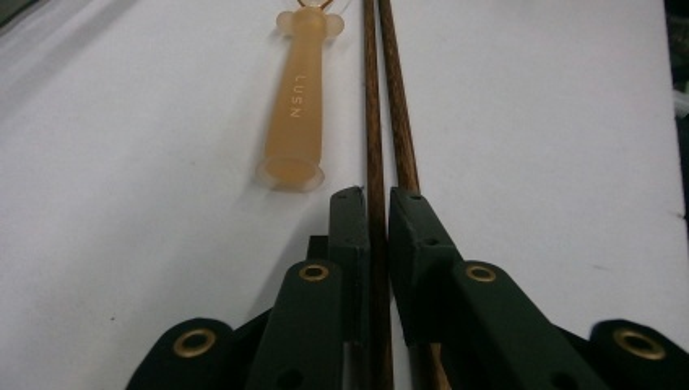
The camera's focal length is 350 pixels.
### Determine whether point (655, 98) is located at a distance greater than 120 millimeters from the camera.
yes

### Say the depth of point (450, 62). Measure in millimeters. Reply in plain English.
Relative to the camera, point (450, 62) sits at a depth of 155 millimeters.

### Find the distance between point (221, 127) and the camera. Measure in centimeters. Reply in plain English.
Seen from the camera, point (221, 127) lies at a depth of 12.7 centimeters.

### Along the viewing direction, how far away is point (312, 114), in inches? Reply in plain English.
Point (312, 114) has a depth from the camera of 4.5 inches.

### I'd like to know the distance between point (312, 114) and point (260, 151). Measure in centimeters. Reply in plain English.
Straight-line distance, point (312, 114) to point (260, 151): 2.4 centimeters.

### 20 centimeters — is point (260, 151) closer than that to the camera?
yes

